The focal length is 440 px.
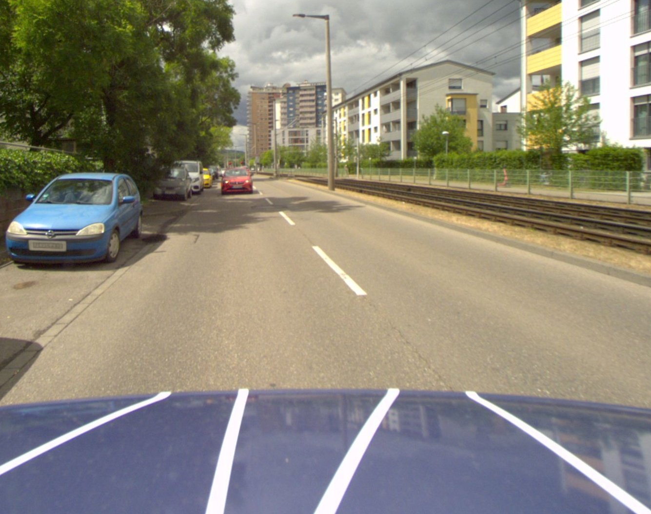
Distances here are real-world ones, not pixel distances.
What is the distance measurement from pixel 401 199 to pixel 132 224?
1328 cm

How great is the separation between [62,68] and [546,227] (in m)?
11.7

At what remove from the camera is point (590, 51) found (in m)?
27.9

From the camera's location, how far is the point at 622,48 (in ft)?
85.0

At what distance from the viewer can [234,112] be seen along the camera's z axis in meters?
44.8

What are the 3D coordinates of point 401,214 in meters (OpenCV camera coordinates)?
(2.01, -1.26, 13.02)

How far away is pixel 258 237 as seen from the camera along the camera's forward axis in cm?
985

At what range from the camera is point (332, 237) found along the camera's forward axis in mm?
9917

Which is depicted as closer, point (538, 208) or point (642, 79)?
point (538, 208)

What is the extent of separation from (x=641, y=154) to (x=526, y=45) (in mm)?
14731

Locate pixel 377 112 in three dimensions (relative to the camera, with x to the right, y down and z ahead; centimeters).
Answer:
(777, -2257, 6892)

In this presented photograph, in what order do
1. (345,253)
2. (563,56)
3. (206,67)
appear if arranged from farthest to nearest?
1. (563,56)
2. (206,67)
3. (345,253)

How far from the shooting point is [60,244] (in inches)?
239

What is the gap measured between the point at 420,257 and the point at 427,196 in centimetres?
1353

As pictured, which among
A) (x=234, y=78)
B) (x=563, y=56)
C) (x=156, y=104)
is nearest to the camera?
(x=156, y=104)

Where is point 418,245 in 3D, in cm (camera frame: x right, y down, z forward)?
(166, -27, 899)

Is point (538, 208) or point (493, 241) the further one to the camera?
point (538, 208)

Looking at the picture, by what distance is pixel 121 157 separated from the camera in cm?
1324

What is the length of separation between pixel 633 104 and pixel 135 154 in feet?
85.5

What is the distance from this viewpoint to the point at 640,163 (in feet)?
74.8

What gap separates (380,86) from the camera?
65593 millimetres

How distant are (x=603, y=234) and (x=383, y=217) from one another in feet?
16.3

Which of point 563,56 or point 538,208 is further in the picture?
point 563,56
